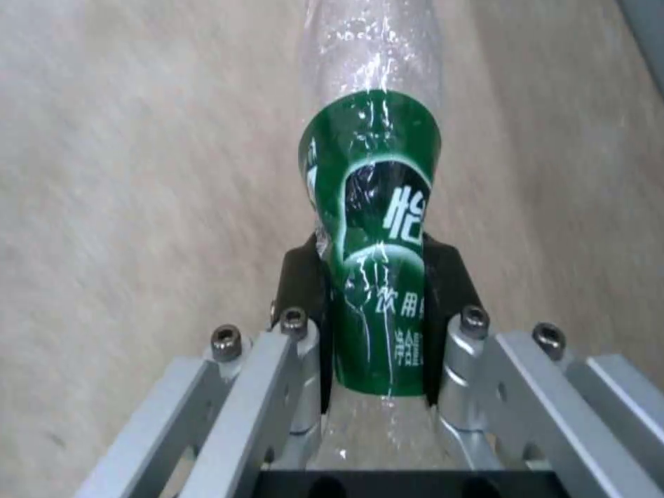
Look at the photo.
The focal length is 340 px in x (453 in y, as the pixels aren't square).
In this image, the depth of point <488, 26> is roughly 28.6 centimeters.
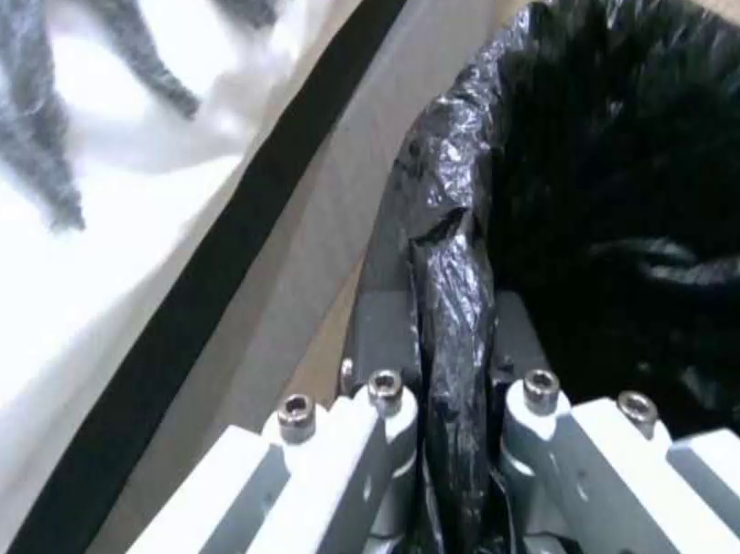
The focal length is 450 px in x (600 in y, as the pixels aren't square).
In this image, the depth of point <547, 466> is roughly 8.7 centimeters.
